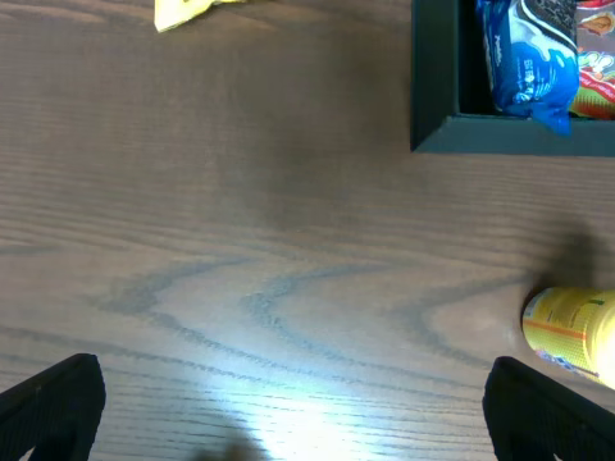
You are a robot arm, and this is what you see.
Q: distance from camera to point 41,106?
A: Approx. 31.3 centimetres.
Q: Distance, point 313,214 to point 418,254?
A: Approx. 8.3 centimetres.
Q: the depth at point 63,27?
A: Approx. 31.9 centimetres.
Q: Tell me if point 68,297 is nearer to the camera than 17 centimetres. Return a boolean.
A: False
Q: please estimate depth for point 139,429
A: Approx. 29.6 centimetres.
